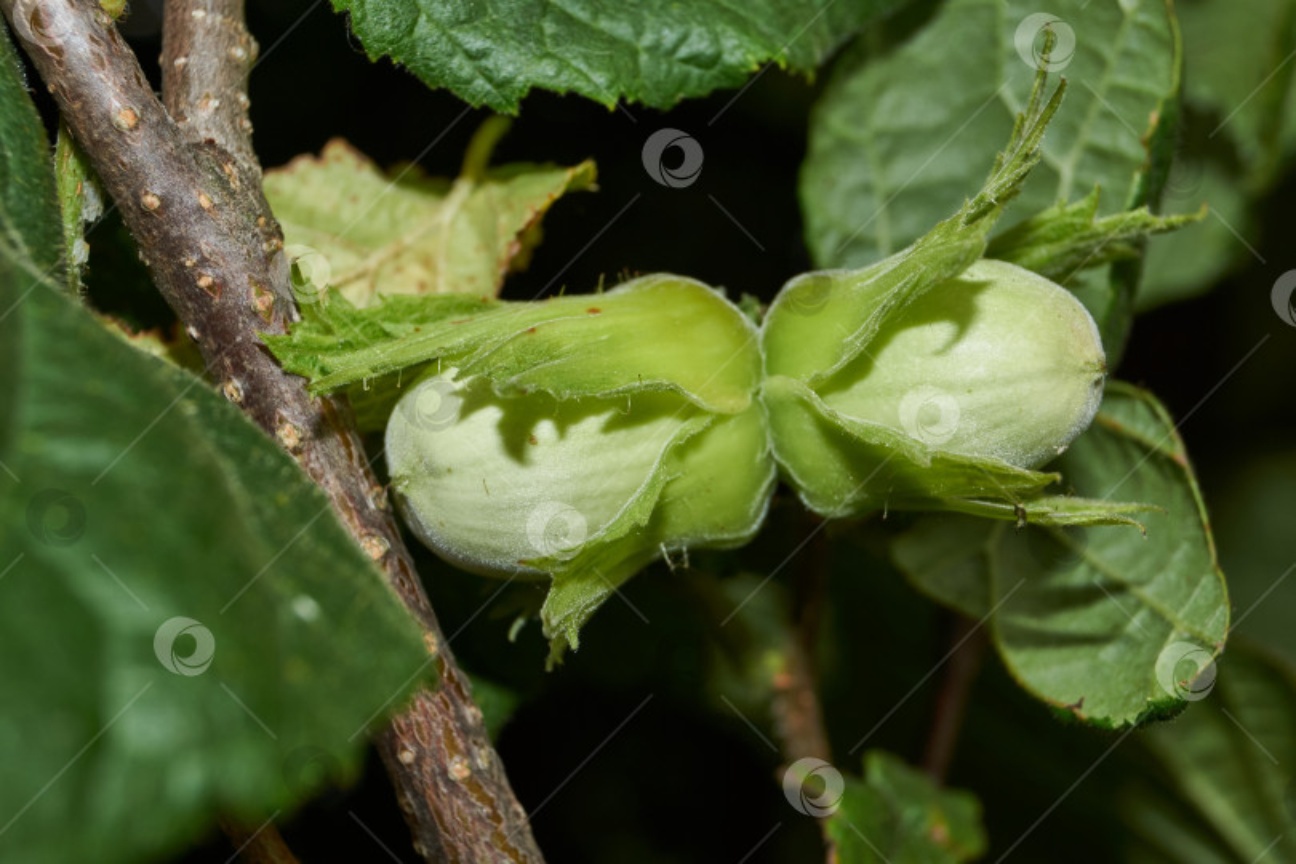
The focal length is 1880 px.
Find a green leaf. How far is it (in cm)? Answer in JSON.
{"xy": [1093, 578], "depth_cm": 12.1}
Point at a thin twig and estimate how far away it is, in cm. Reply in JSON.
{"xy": [800, 664], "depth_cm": 13.8}
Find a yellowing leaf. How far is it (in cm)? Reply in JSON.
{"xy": [410, 223], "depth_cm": 12.6}
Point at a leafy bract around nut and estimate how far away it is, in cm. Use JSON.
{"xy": [935, 372], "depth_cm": 10.2}
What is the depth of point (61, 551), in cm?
8.0
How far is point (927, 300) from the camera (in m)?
0.104
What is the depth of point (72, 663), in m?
0.078
